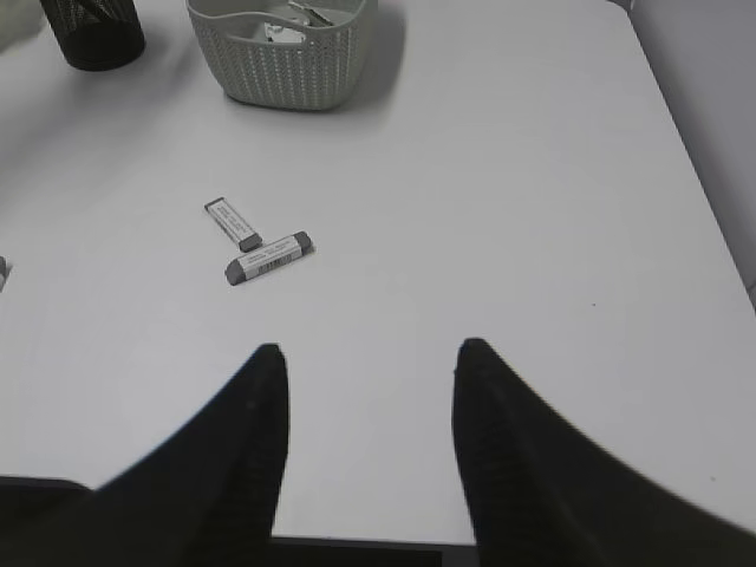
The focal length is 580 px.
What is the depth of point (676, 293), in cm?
41.5
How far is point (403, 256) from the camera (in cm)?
42.9
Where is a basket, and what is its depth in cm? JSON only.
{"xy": [311, 73], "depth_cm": 48.7}
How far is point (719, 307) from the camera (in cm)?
40.9
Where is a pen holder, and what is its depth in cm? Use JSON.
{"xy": [98, 32], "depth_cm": 53.5}
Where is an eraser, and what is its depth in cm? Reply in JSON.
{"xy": [221, 212], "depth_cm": 43.9}
